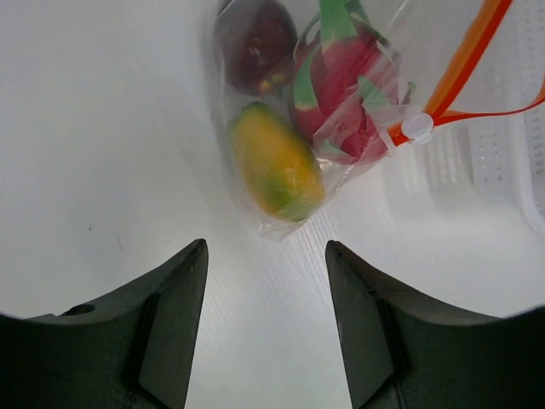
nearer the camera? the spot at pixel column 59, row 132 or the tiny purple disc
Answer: There isn't a tiny purple disc in this view.
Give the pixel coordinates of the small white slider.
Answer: column 416, row 127
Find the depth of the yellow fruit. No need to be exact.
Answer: roughly 26 cm
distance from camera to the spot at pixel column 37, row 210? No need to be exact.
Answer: roughly 31 cm
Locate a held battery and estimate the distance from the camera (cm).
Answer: This photo doesn't show any held battery.
